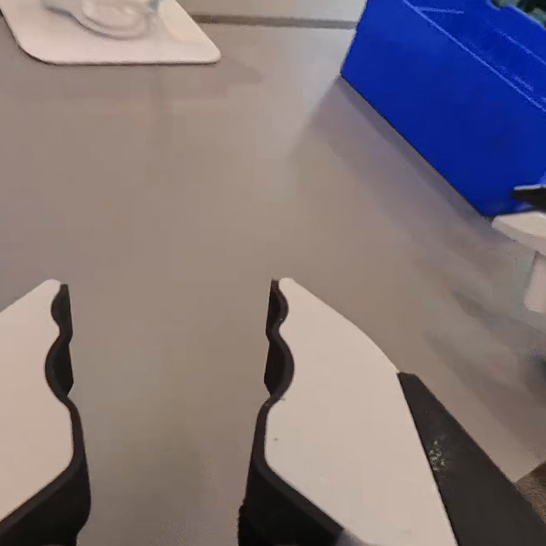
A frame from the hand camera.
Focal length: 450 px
Which object lies further away from the lens, pixel (243, 184) or pixel (54, 482)?
Pixel (243, 184)

distance pixel (96, 166) and pixel (535, 496)
Use inches. Round it.
54 inches

Pixel (313, 218) is how far from the camera? Use inches. Round it.
16 inches

